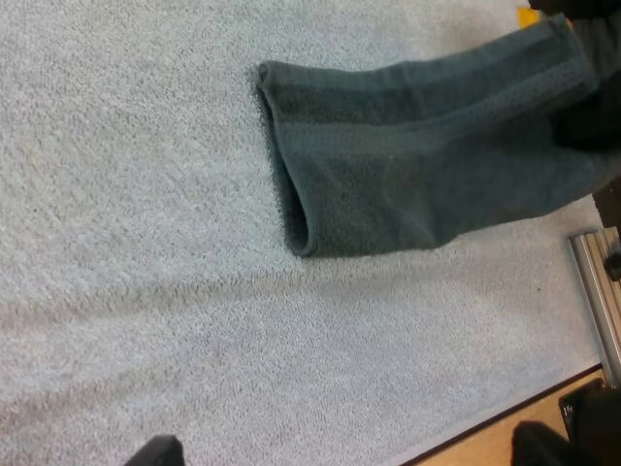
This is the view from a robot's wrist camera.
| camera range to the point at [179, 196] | 344 millimeters |
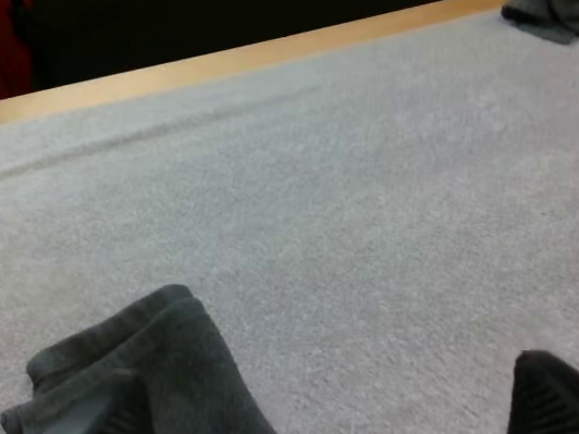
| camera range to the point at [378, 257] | 388 millimeters |
